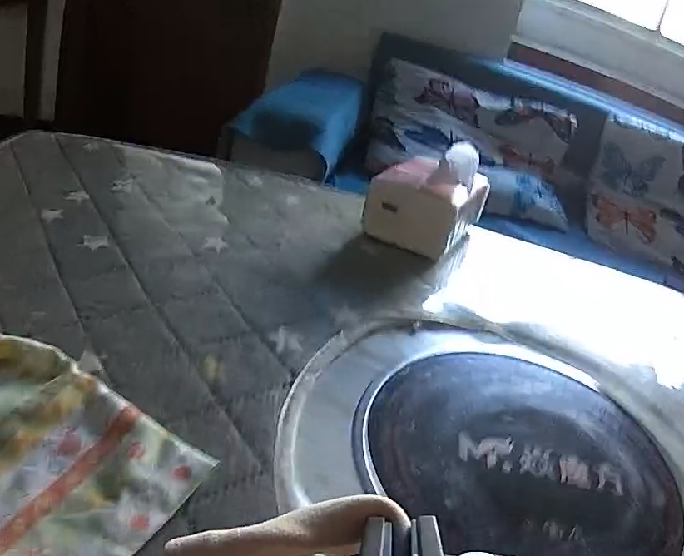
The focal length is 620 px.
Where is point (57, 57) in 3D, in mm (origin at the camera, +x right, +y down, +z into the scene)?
(-1136, -917, 2177)

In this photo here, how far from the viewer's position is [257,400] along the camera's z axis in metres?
0.357

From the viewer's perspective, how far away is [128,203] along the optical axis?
0.550 meters

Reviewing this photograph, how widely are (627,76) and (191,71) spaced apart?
1.788m

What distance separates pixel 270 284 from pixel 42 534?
27.2 centimetres

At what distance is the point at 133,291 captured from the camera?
1.404 feet

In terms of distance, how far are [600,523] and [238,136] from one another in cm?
118.0

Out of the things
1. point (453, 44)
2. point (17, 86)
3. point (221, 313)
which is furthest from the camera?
point (17, 86)

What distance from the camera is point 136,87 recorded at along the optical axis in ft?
7.738

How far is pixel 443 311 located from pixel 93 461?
0.995 feet

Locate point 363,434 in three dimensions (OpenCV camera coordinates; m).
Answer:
(0.012, 0.091, 0.354)

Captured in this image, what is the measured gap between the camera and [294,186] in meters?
0.662

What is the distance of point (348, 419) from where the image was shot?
14.26 inches

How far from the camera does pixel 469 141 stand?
1.804 m

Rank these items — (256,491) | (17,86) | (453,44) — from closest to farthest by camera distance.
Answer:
(256,491), (453,44), (17,86)

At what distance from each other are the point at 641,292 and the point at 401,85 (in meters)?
1.371

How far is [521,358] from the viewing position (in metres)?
0.459

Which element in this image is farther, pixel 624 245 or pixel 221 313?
pixel 624 245

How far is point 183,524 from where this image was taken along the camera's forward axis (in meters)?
0.267

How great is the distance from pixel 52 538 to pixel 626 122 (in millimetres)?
1984

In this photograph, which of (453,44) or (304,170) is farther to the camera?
(453,44)

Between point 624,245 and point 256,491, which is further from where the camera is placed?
point 624,245

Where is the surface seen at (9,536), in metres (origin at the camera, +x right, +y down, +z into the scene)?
(-0.154, 0.108, 0.231)
